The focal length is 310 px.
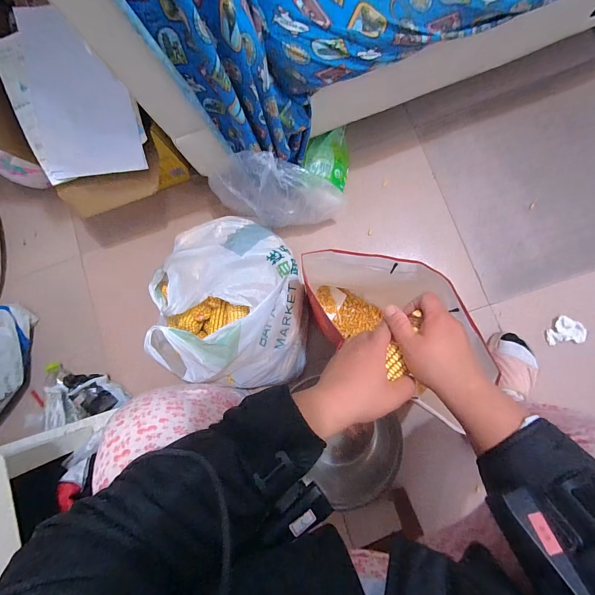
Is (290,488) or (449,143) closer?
(290,488)

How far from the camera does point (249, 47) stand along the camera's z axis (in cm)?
43.6

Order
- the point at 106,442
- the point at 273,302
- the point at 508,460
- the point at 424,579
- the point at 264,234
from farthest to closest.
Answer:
1. the point at 264,234
2. the point at 273,302
3. the point at 106,442
4. the point at 508,460
5. the point at 424,579

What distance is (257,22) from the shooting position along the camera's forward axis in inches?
17.98

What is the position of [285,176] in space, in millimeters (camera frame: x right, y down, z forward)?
(-25, -256, 658)

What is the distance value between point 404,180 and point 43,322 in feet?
3.57

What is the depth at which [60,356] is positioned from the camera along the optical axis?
34.89 inches

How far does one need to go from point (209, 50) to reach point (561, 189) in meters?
0.84

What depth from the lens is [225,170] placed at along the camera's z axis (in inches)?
26.03

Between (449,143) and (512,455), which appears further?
(449,143)

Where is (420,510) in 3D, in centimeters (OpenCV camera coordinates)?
(27.4, 47.4, 69.4)

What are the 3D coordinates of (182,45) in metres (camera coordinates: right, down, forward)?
(-0.156, -0.342, 0.422)

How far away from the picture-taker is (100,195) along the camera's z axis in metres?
0.69

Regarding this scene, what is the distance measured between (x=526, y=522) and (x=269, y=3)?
666 millimetres

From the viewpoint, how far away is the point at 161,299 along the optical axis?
750 millimetres

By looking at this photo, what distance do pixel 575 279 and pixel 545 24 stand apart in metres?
0.57

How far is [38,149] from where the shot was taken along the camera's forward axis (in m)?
0.65

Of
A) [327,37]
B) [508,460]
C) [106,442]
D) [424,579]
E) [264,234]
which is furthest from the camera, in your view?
[264,234]

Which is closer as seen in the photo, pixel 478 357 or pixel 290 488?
pixel 290 488

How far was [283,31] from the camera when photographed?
457 mm

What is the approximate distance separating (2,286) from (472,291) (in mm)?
1297

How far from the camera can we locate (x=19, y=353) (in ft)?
2.69

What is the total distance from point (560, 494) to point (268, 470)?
0.761ft
